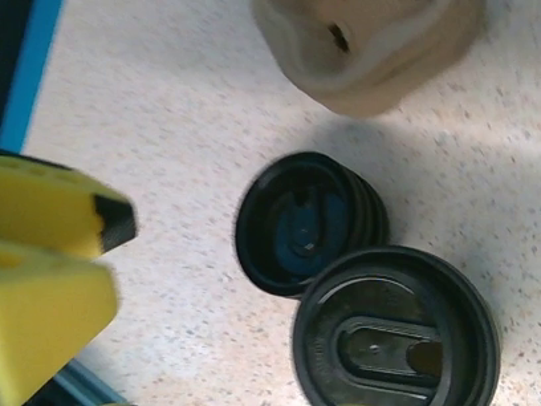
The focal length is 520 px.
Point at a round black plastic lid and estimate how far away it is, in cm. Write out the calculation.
Location: (395, 333)
Opposite edges: (294, 323), (499, 347)
Span in the image = sqrt((499 - 294)^2 + (347 - 323)^2) = 206 px
Physical span: about 8.3 cm
Depth = focal length * physical span / span in the image = 520 * 8.3 / 206 = 21.0 cm
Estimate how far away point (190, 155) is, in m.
0.447
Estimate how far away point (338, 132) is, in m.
0.365
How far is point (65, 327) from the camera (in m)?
0.128
